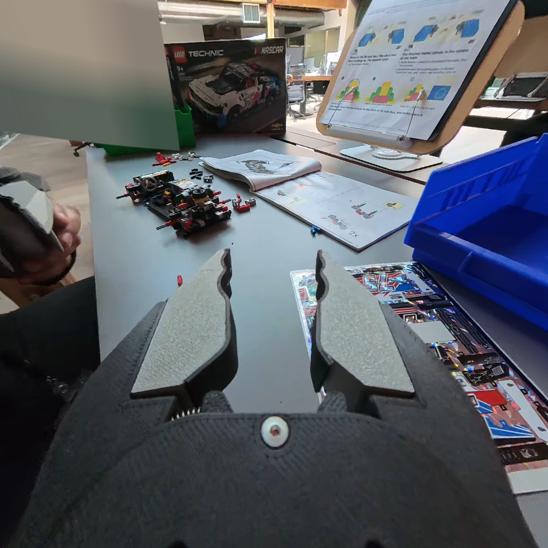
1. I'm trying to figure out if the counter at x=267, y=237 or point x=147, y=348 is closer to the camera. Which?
point x=147, y=348
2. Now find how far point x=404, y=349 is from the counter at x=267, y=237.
about 11 in
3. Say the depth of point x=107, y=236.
about 14 in
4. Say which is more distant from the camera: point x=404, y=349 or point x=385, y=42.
point x=385, y=42
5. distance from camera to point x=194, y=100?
about 33 in
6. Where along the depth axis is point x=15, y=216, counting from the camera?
about 8 in
